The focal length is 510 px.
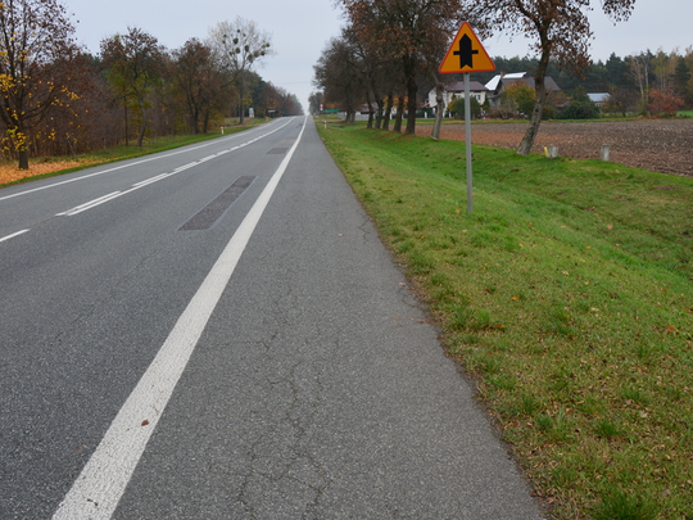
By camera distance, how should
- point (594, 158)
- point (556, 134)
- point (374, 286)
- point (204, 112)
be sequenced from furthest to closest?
point (204, 112) > point (556, 134) > point (594, 158) > point (374, 286)

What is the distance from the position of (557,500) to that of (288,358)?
1.94 meters

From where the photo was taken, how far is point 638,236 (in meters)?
11.0

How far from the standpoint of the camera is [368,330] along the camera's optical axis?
13.6 ft

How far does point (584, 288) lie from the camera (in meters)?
5.41

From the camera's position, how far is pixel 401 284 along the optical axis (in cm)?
535

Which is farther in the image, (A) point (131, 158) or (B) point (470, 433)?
(A) point (131, 158)

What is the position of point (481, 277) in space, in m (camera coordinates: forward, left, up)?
(5.49, -1.45, -0.19)

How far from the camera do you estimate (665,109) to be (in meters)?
72.3

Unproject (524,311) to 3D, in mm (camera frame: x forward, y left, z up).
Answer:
(4594, -1596, -462)

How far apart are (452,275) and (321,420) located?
9.76ft

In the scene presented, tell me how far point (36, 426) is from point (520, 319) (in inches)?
142

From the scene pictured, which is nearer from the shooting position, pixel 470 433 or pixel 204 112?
pixel 470 433

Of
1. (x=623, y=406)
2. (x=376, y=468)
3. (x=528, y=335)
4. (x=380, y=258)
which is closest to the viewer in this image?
(x=376, y=468)

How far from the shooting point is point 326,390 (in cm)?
322

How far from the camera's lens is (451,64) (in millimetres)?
7285

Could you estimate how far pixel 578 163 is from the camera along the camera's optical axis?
17724 mm

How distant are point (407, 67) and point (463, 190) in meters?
22.0

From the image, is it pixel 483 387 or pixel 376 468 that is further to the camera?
pixel 483 387

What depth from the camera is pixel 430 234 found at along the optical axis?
23.9 ft

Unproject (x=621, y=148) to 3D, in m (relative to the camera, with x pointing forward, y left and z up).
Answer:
(25.96, -13.97, 5.66)

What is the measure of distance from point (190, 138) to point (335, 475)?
4892 cm

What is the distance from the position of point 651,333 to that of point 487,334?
148cm
